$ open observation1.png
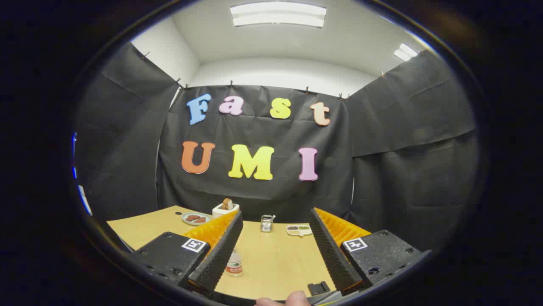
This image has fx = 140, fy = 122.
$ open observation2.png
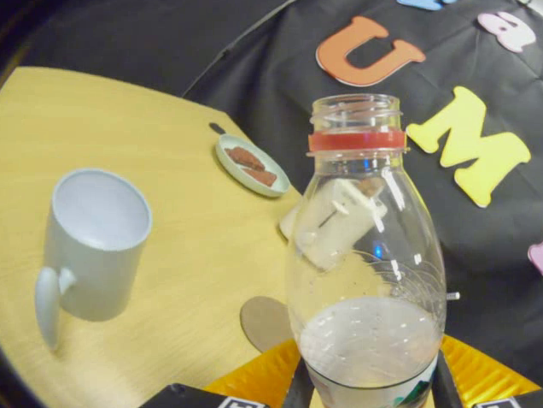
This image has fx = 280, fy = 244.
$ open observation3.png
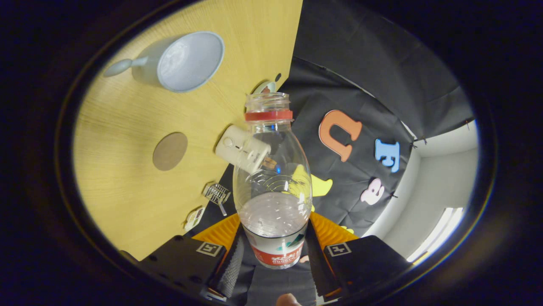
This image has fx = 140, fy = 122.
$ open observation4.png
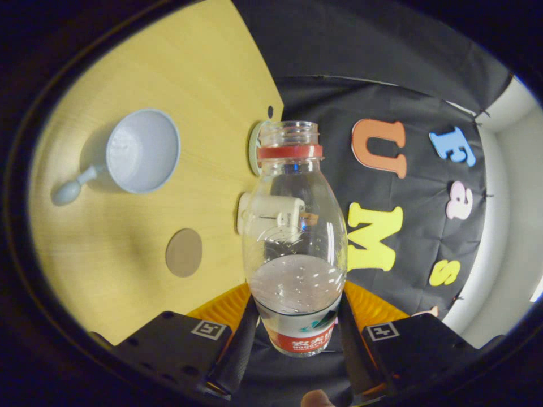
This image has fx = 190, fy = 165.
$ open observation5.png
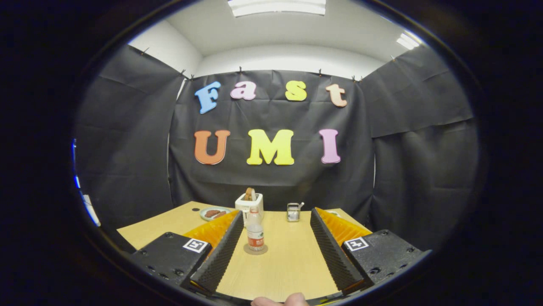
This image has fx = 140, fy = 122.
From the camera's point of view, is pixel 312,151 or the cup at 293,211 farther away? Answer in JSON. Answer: {"value": "pixel 312,151"}
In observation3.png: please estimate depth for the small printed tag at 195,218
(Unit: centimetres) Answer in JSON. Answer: {"value_cm": 60.3}
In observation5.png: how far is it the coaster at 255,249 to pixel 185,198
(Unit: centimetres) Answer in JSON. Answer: {"value_cm": 96.3}
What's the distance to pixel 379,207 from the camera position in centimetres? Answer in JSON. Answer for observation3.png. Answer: {"value_cm": 97.8}
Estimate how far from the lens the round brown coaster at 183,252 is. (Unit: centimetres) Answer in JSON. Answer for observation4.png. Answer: {"value_cm": 36.4}
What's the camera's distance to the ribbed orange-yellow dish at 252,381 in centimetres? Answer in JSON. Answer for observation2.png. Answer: {"value_cm": 9.5}
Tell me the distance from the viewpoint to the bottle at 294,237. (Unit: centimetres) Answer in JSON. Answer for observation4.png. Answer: {"value_cm": 8.8}
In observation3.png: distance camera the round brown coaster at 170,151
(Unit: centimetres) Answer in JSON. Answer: {"value_cm": 28.7}
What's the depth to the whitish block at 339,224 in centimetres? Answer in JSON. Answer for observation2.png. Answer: {"value_cm": 8.7}
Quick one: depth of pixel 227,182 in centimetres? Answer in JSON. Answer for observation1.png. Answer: {"value_cm": 106.5}
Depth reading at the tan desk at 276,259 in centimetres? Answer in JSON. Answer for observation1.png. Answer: {"value_cm": 45.3}
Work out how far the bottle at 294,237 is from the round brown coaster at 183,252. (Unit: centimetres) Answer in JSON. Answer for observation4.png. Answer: {"value_cm": 36.0}
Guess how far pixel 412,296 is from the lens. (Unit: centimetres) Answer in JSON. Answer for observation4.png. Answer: {"value_cm": 70.0}
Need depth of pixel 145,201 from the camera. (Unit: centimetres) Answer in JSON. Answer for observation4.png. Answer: {"value_cm": 27.2}
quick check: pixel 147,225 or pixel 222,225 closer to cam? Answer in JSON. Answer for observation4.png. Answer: {"value": "pixel 147,225"}
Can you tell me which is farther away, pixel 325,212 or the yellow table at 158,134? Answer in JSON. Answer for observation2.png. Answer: {"value": "yellow table at 158,134"}
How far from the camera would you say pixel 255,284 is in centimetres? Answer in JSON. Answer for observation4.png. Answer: {"value_cm": 9.9}
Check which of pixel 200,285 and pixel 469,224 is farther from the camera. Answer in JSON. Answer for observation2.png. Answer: {"value": "pixel 469,224"}
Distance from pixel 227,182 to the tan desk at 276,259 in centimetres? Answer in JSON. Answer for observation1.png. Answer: {"value_cm": 78.3}
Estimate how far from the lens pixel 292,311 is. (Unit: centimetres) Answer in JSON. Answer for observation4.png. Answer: {"value_cm": 9.0}
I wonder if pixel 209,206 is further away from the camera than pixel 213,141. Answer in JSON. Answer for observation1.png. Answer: {"value": false}
